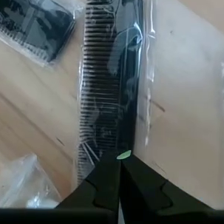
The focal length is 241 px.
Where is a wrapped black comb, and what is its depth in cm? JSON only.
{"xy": [111, 80], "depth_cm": 12.3}
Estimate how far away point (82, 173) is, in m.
0.132
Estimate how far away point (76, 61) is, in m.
0.129
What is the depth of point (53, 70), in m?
0.133
